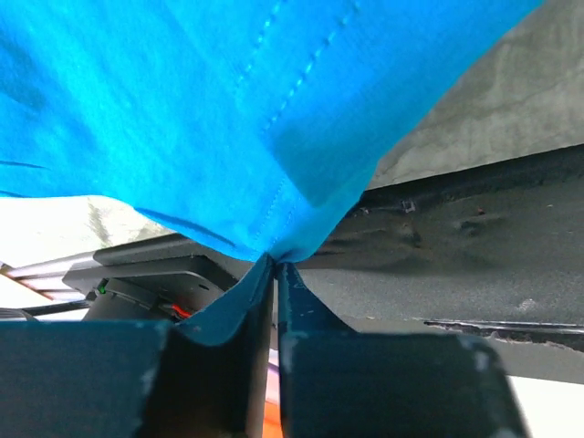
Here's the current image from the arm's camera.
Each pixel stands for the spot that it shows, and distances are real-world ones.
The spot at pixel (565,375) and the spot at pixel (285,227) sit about 12.8 centimetres from each other.
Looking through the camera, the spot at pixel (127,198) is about 14.6 centimetres away.
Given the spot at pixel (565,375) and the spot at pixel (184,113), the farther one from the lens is the spot at pixel (565,375).
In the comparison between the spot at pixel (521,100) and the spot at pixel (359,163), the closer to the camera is the spot at pixel (521,100).
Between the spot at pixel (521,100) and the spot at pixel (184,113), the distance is 7.9 centimetres.
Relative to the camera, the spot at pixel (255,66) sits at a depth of 7.8 centimetres.
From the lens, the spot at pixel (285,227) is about 12.1 centimetres away.
